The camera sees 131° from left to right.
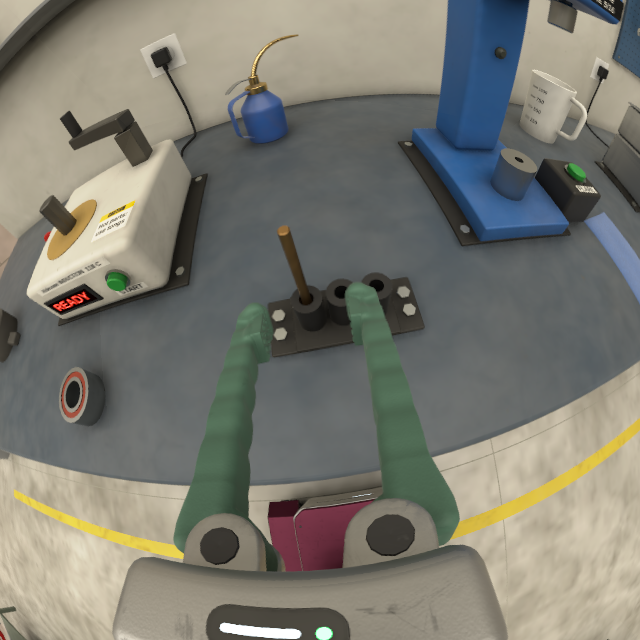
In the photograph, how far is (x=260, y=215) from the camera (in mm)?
351

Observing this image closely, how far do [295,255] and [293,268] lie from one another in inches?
0.50

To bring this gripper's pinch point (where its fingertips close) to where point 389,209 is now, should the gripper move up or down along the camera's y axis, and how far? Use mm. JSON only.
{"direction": "up", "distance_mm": 136}

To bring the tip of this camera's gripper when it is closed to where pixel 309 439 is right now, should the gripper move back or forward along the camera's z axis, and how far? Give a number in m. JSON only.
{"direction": "forward", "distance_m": 0.057}

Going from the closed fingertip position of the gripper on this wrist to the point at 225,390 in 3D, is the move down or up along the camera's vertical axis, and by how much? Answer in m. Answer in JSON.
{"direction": "down", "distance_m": 0.032}

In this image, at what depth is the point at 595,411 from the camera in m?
0.845

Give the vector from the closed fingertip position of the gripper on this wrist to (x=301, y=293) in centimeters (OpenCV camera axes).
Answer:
(-0.7, -1.6, 4.4)

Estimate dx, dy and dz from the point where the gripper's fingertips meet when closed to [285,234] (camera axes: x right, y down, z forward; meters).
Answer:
(-0.013, -0.045, -0.018)

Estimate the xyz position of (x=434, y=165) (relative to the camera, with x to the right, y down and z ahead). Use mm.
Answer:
(168, -226, 343)

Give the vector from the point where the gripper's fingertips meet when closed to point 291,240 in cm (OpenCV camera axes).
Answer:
(-1.0, -4.3, -1.0)

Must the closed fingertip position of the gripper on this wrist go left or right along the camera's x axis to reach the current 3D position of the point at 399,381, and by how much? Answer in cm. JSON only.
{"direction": "right", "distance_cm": 3.3}

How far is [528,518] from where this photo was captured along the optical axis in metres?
0.731

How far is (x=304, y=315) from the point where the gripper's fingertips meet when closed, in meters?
0.059

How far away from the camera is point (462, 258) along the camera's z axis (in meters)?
0.288

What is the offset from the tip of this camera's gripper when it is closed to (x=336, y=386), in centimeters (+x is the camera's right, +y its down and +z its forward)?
(2.2, 6.5, 7.4)

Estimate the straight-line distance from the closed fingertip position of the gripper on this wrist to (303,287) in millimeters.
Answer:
42

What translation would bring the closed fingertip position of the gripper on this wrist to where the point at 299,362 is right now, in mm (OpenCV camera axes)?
(-12, 45, 88)

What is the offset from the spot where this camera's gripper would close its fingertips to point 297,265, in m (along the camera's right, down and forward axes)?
(-0.008, -0.032, 0.011)

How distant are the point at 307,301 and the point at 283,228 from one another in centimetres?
8.3
